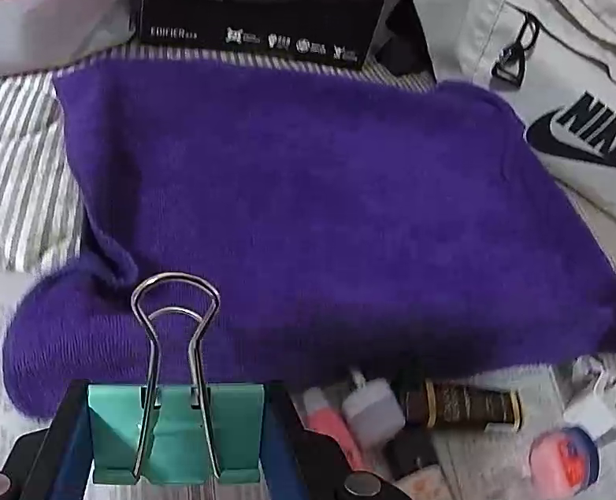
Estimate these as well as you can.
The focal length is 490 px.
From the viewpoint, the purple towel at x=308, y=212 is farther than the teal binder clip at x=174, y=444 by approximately 176 millimeters.
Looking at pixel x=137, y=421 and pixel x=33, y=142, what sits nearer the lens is pixel x=137, y=421.
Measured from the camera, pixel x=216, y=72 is 305 millimeters away.
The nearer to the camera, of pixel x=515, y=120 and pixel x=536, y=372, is pixel x=536, y=372.
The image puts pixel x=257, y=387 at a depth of 109 millimeters.
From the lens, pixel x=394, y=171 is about 336 millimeters away.
